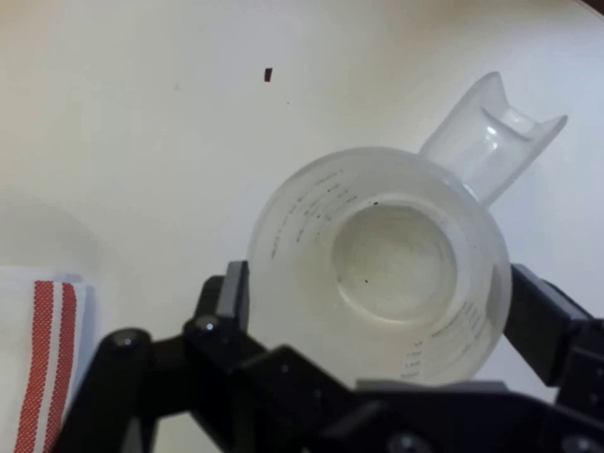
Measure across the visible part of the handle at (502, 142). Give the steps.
True span ≈ 4.2 cm
Edge pixels: (456, 105), (529, 164)
Apparent span = √((529 - 456)² + (164 - 105)²) = 94 px
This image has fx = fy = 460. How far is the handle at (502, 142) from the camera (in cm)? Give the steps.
Depth = focal length × true span / apparent span = 460 × 4.2 / 94 = 20.6 cm
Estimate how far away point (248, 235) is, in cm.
25.5
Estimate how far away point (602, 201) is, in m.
0.199
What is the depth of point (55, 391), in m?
0.270
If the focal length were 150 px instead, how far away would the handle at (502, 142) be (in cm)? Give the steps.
Depth = focal length × true span / apparent span = 150 × 4.2 / 94 = 6.7 cm
